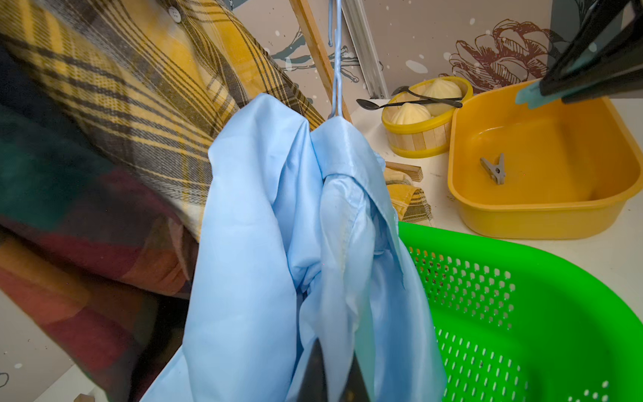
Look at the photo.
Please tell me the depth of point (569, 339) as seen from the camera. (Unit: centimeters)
Around 16.4 centimeters.

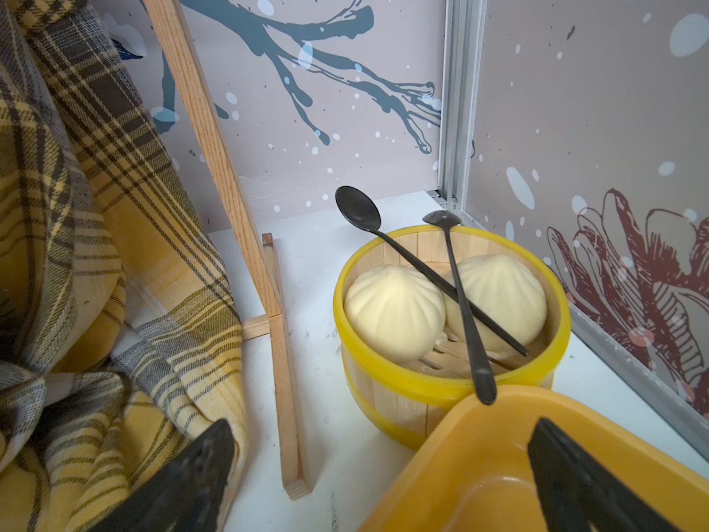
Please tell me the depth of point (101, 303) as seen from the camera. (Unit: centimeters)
Around 21.7 centimeters.

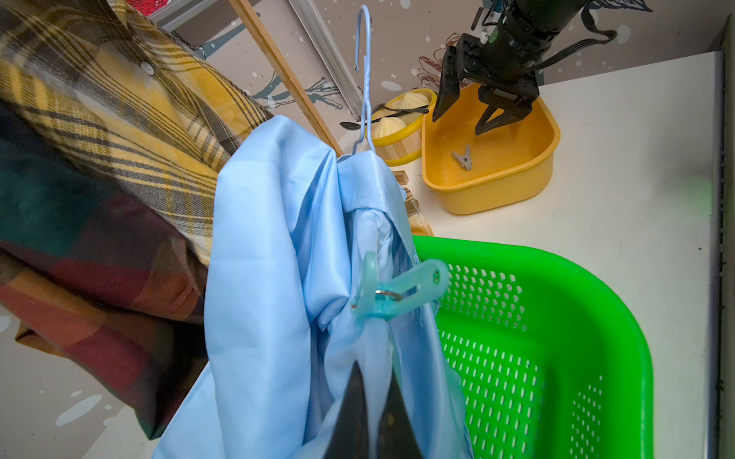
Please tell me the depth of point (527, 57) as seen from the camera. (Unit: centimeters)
Around 26.3 centimeters.

